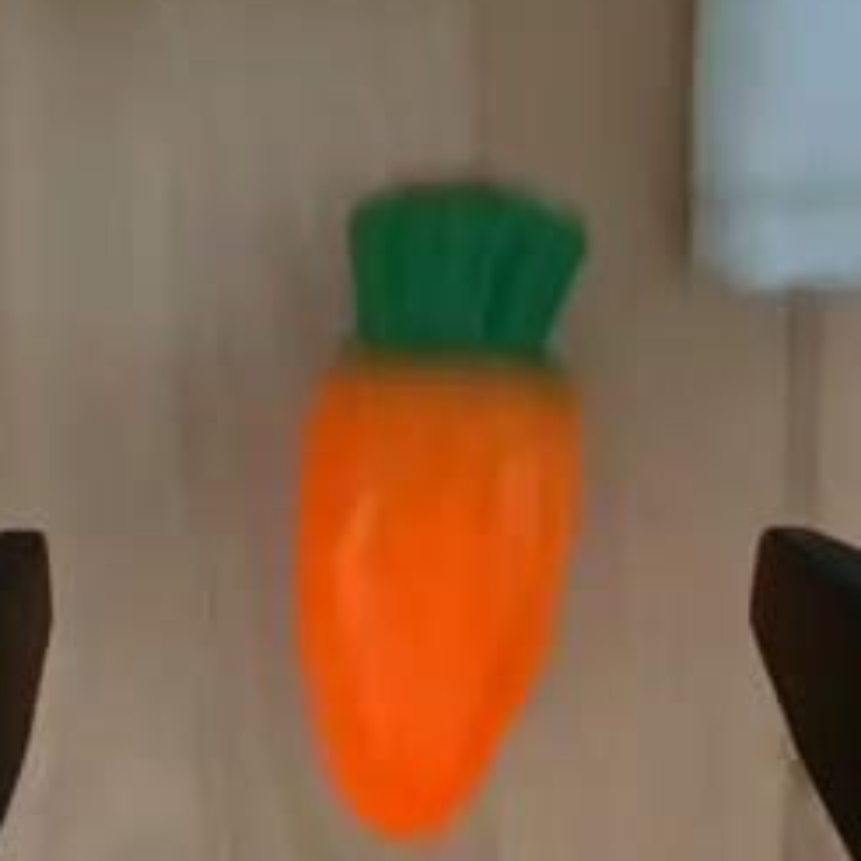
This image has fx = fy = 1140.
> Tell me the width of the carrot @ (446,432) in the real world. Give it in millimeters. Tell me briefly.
The real-world width of the carrot @ (446,432) is close to 35 millimeters.
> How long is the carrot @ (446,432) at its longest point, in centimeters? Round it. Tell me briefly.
The real-world length of the carrot @ (446,432) comes to approximately 9 centimeters.
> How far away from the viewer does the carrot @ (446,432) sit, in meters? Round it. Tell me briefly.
In this image, the depth of the carrot @ (446,432) is roughly 0.14 meters.
